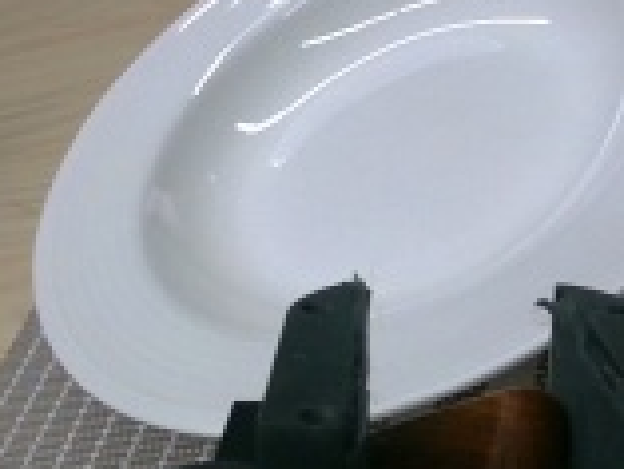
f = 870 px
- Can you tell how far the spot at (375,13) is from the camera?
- I'd estimate 29.5 centimetres.
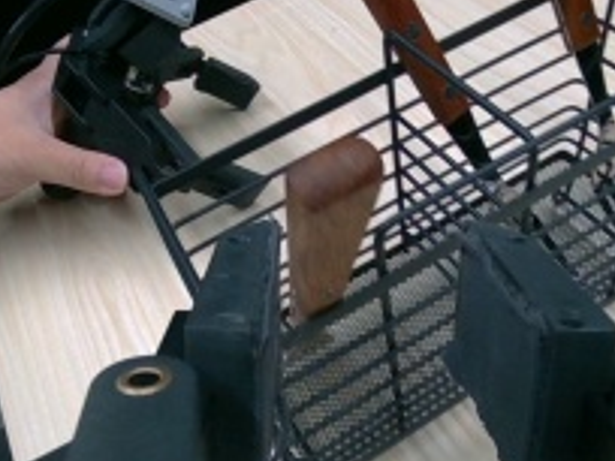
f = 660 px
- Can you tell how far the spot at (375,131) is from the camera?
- I'd estimate 42.0 centimetres.
